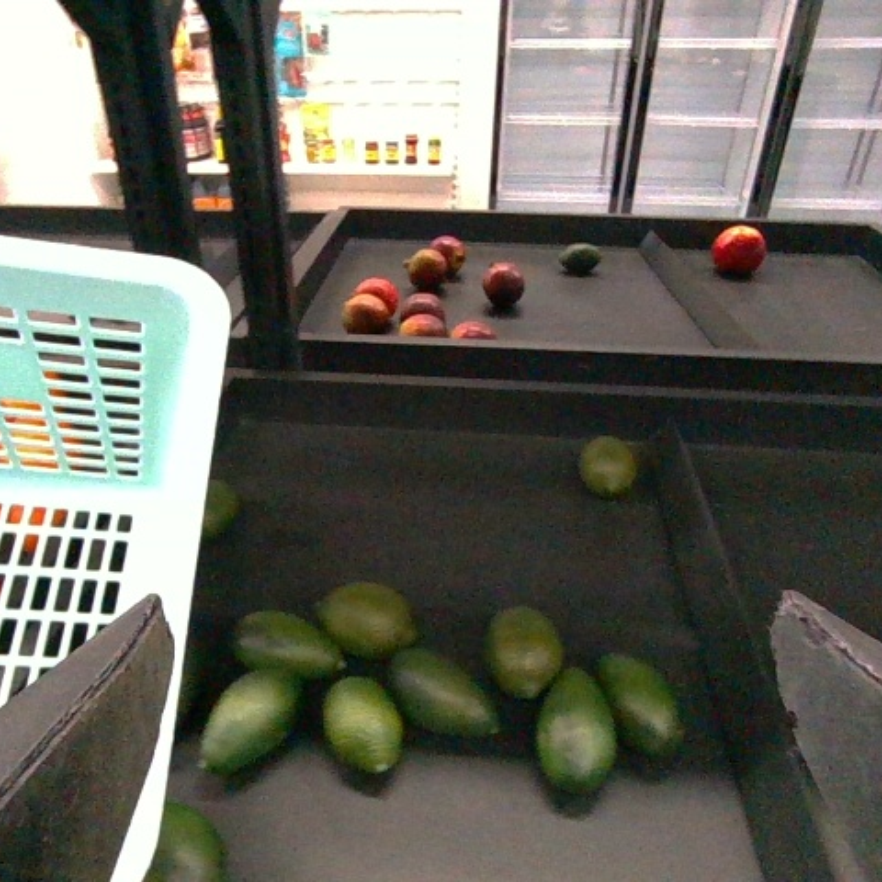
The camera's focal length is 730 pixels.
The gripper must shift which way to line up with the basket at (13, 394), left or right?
left
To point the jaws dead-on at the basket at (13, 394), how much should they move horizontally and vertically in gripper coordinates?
22.4 centimeters left; 10.8 centimeters down
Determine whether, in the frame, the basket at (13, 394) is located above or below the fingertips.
above
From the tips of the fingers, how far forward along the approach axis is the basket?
~29.3 centimeters
